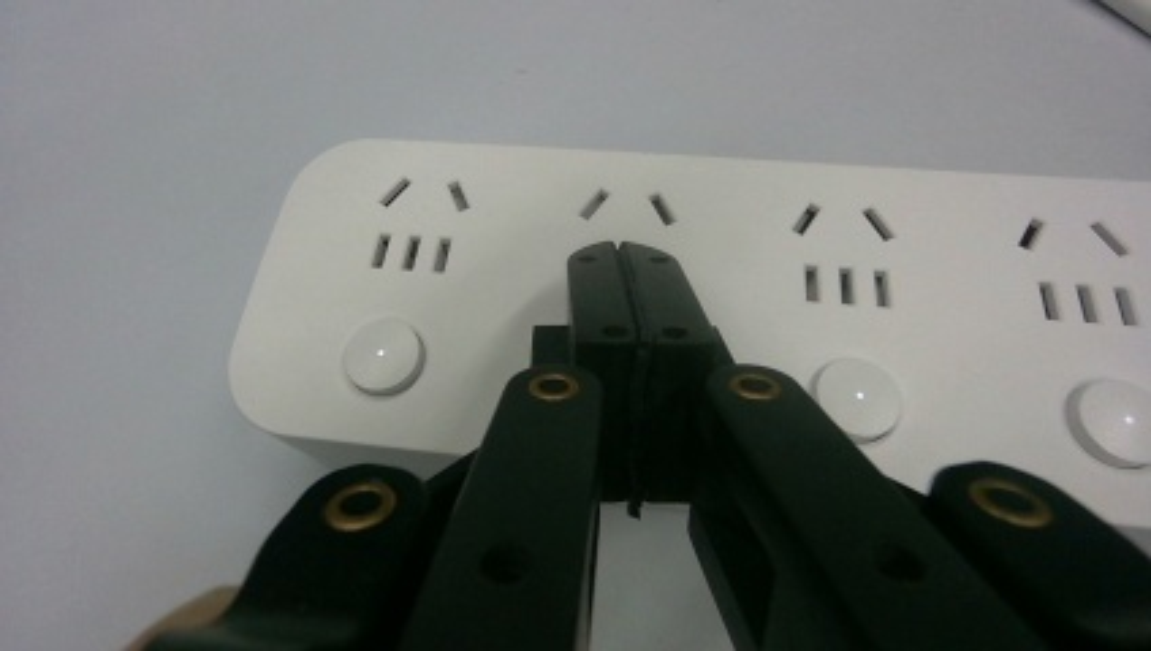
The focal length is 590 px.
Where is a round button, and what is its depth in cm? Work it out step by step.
Position in the image: (856, 397)
Edges: (827, 364), (892, 429)
Span in the image = sqrt((892 - 827)**2 + (429 - 364)**2) = 92 px
Physical span ~ 1.5 cm
Depth = focal length * physical span / span in the image = 590 * 1.5 / 92 = 9.6 cm
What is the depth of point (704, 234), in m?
0.12
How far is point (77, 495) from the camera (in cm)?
13.3
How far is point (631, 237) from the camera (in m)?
0.12
